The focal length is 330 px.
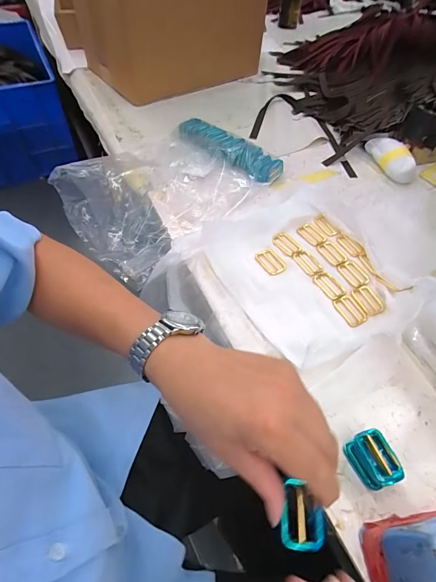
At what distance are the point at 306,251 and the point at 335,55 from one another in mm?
689

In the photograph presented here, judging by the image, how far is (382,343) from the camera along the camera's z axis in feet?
1.298

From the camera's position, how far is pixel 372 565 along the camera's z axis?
28.1 centimetres

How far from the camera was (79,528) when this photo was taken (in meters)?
0.245

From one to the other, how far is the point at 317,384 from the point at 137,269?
290mm

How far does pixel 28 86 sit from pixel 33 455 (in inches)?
70.96

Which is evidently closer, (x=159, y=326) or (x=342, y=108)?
(x=159, y=326)

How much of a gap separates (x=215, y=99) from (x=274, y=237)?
48.3 cm

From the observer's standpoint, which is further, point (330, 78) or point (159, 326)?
point (330, 78)

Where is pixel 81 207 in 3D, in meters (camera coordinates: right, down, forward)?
(-0.210, -0.128, 0.506)

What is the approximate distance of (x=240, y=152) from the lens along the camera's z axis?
1.935 ft

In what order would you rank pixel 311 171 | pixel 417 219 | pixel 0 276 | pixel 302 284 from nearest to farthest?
1. pixel 0 276
2. pixel 302 284
3. pixel 417 219
4. pixel 311 171

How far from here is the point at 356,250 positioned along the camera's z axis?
507mm

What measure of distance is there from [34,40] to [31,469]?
239.6cm

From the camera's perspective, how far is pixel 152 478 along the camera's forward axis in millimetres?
387

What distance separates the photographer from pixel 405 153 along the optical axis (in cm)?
60.1

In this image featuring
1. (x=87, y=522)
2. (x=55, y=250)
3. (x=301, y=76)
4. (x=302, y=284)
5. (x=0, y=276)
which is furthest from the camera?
(x=301, y=76)

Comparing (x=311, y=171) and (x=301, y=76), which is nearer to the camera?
(x=311, y=171)

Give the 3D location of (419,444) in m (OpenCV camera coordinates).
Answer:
(0.215, 0.163, 0.351)

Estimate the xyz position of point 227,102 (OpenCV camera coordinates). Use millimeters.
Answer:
(23, -446, 779)

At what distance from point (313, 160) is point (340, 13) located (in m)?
0.911

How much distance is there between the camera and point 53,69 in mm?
1528

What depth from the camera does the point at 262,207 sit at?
0.536 metres
